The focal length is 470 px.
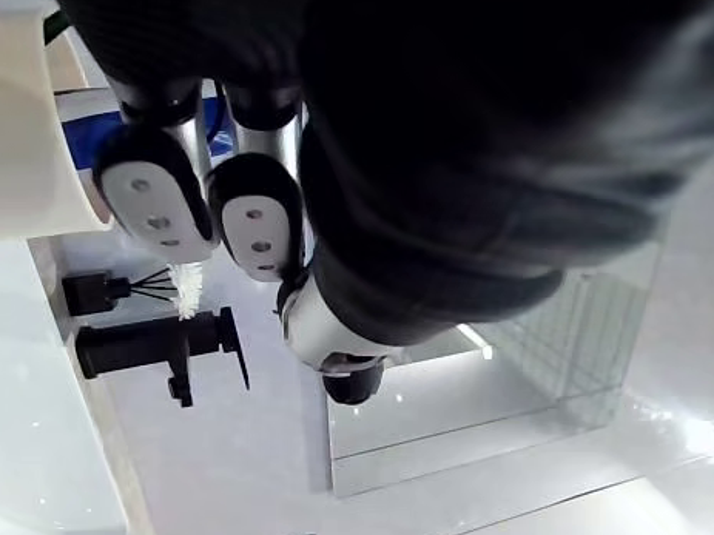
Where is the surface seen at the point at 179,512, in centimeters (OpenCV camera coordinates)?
(-28.4, 39.3, 71.8)

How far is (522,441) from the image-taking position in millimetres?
929

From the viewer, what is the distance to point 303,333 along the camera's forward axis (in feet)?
0.38

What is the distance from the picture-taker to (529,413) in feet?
2.99

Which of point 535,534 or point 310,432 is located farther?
point 535,534

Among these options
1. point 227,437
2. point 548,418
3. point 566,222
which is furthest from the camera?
point 548,418

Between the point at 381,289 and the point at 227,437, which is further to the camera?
the point at 227,437

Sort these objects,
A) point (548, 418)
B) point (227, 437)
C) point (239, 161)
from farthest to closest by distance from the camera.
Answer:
point (548, 418) > point (227, 437) > point (239, 161)

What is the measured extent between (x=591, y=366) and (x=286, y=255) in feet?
3.12

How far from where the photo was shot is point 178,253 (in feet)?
0.40

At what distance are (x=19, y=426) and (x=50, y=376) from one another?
0.05 metres

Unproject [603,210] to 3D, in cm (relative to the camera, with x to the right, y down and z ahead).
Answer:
(3.3, -0.8, 6.5)

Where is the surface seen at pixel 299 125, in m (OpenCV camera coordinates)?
(-0.013, -0.032, 0.108)

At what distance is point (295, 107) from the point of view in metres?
0.10

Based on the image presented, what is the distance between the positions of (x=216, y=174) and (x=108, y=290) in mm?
486

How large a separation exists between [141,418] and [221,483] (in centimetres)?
17.9

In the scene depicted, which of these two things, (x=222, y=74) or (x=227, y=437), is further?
(x=227, y=437)

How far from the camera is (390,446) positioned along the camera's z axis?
0.82m

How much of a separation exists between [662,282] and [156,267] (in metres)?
0.88

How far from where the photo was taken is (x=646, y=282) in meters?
0.89

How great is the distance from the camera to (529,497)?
99.5 cm

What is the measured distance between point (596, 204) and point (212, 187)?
0.08 metres

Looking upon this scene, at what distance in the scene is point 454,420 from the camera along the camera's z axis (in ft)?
2.79
